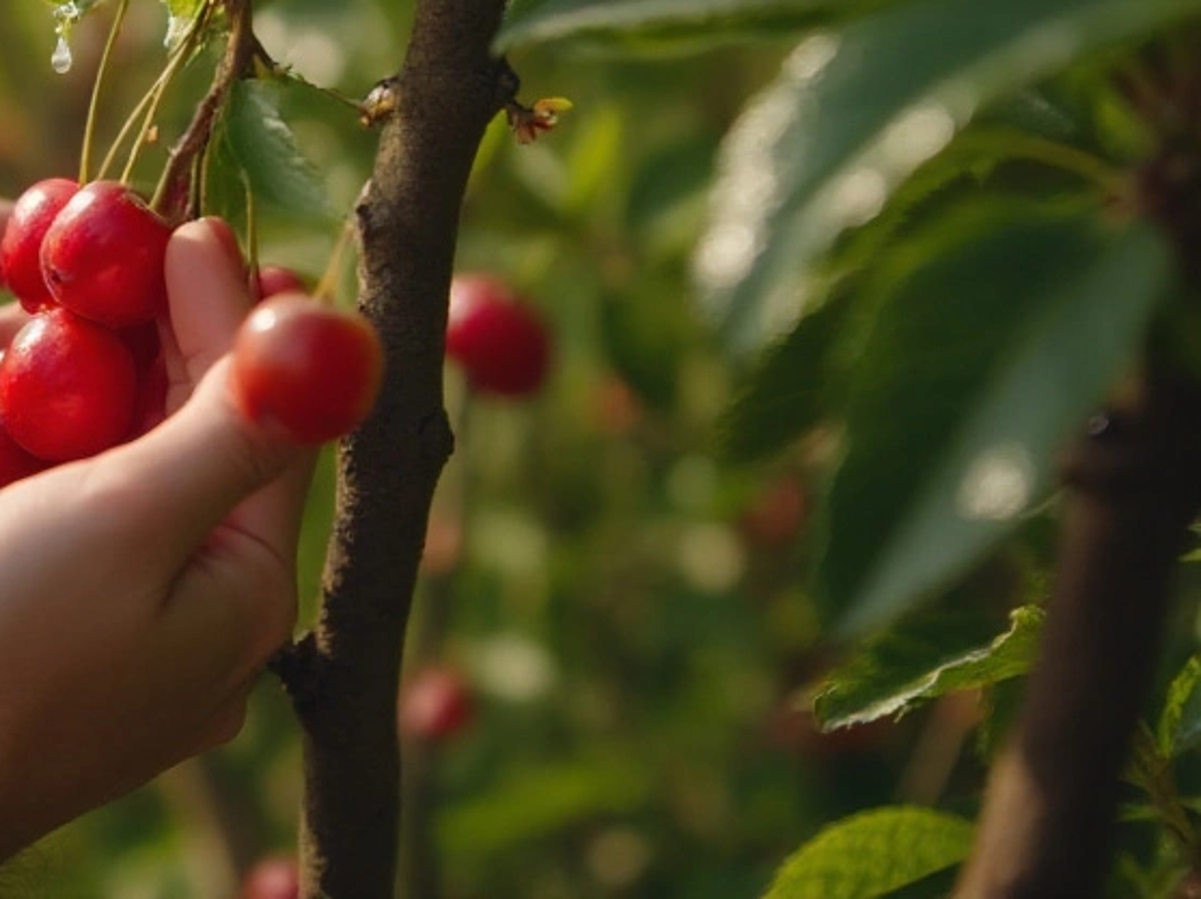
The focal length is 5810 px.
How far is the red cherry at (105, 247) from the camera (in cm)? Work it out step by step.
Endpoints: (107, 181), (107, 328)
Real size: about 2.0 cm
Size in pixels = 328 - 181 = 147 px
Depth = focal length * real size / size in pixels = 5810 * 2.0 / 147 = 79.0 cm
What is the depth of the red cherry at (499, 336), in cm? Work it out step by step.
Endpoints: (498, 279), (499, 397)
Real size: about 2.0 cm
Size in pixels = sqrt((499 - 498)^2 + (397 - 279)^2) = 118 px
Depth = focal length * real size / size in pixels = 5810 * 2.0 / 118 = 98.5 cm
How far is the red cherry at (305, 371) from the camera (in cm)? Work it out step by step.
Endpoints: (227, 371), (383, 371)
Real size: about 2.0 cm
Size in pixels = 383 - 227 = 156 px
Depth = focal length * real size / size in pixels = 5810 * 2.0 / 156 = 74.5 cm
